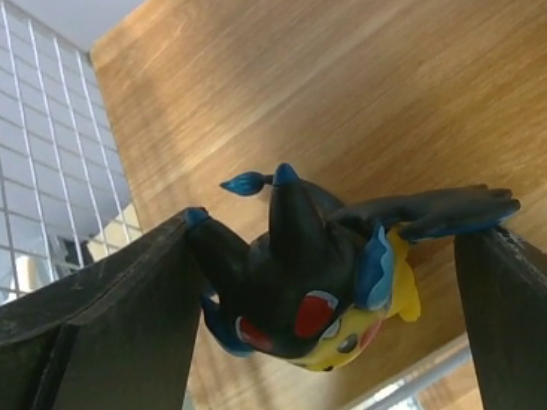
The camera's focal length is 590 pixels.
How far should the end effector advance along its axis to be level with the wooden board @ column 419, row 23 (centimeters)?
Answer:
roughly 7.3 cm
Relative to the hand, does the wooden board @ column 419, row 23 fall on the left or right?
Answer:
right
